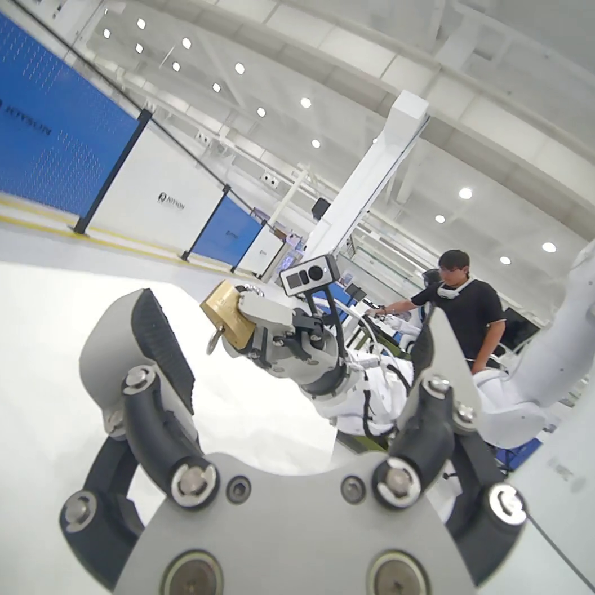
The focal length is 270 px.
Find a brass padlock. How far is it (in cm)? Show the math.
Pixel: (220, 306)
Edges: (213, 290), (249, 339)
Apparent size = √((249 - 213)² + (339 - 290)²) = 61 px
Actual size ≈ 4.6 cm
Distance = focal length × actual size / apparent size = 270 × 4.6 / 61 = 20.4 cm
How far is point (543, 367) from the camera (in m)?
0.376
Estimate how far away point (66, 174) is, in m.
1.841
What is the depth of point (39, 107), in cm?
145.8
